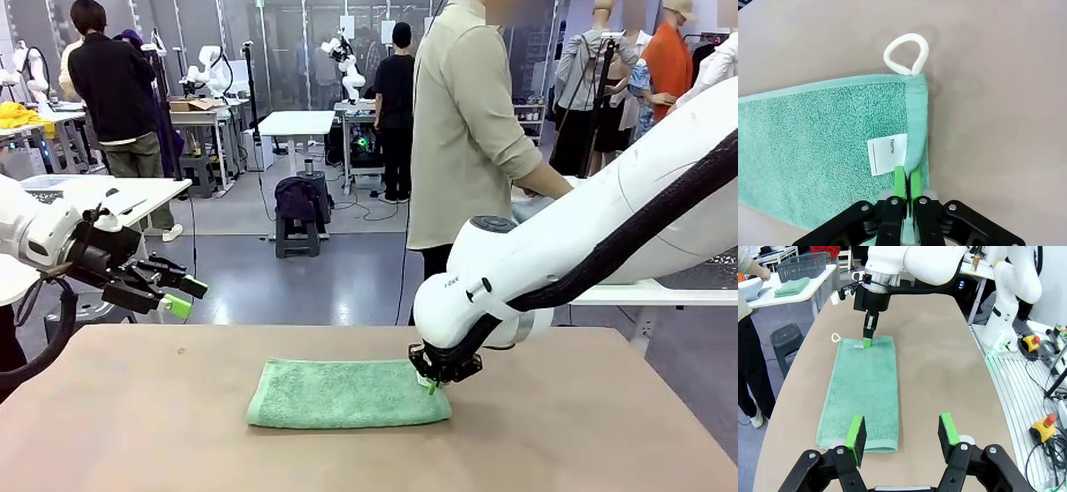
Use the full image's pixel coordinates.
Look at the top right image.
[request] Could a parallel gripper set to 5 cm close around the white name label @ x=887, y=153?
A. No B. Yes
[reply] B
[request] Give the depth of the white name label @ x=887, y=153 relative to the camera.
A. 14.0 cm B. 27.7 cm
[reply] A
